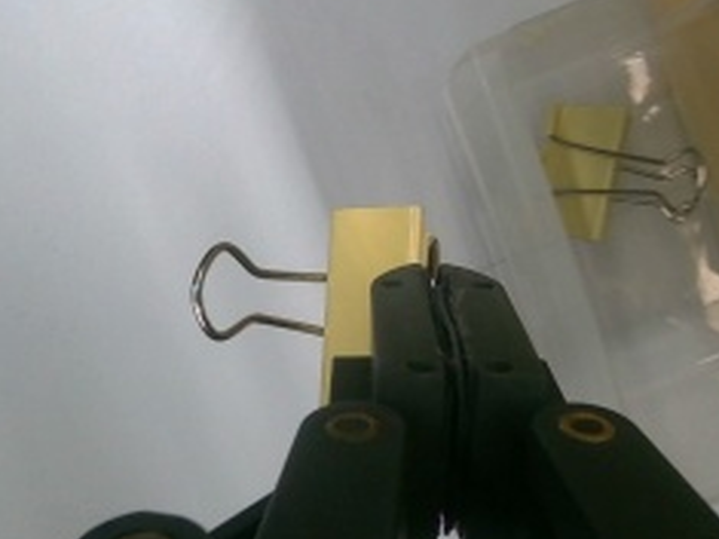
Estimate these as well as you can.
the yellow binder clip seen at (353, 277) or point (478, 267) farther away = Point (478, 267).
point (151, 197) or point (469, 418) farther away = Point (151, 197).
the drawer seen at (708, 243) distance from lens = 25 cm.
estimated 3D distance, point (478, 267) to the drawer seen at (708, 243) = 9 cm.
